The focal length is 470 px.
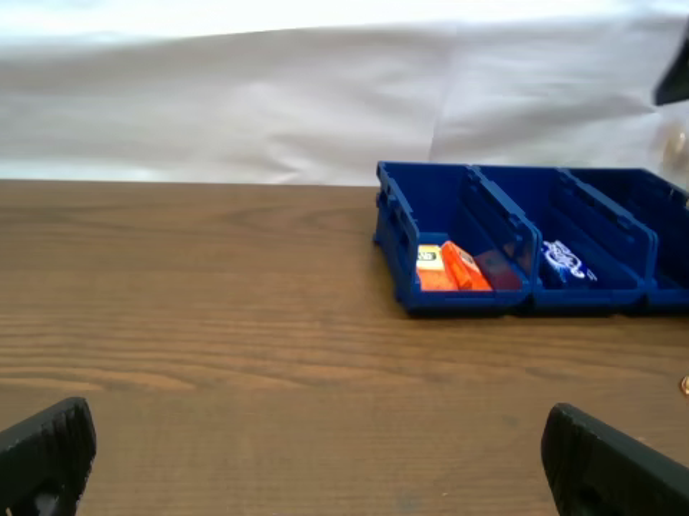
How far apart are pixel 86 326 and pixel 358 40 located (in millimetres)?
414

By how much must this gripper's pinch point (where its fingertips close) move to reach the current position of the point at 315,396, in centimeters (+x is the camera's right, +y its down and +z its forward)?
(-1.3, 6.0, 22.4)

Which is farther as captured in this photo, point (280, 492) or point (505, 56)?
point (505, 56)

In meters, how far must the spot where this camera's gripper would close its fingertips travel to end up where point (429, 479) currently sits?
0.211

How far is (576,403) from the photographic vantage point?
1.110 feet

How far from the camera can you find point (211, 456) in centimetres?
27.2

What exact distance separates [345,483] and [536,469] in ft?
0.386

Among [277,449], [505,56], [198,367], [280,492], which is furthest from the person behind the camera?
[505,56]

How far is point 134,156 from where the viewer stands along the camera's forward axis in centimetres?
58.4

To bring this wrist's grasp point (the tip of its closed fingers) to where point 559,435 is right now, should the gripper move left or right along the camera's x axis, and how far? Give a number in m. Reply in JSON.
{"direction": "right", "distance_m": 0.047}

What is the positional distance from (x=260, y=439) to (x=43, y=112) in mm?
506

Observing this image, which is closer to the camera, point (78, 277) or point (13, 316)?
point (13, 316)

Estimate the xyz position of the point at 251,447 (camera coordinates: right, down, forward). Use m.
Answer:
(-0.057, 0.117, 0.280)

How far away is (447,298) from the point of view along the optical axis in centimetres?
38.6

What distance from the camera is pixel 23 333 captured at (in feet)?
1.120

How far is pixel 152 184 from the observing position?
0.593 m

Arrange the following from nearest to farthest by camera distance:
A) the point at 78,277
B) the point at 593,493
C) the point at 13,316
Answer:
the point at 593,493
the point at 13,316
the point at 78,277

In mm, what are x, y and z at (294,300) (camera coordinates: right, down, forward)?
(-44, 37, 410)

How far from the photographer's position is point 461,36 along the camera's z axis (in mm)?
539

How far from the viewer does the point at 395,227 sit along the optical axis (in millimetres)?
428

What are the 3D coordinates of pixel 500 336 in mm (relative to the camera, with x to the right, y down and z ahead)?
(128, 65, 395)

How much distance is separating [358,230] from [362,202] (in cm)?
7.3

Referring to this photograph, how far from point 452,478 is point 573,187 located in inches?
12.99

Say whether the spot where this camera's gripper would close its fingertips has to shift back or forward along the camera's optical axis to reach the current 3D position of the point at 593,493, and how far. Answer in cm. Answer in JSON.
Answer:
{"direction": "back", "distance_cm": 1.8}

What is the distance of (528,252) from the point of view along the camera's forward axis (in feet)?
1.256

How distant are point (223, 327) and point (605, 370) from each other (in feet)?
0.982

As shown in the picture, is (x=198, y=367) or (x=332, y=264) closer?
(x=198, y=367)
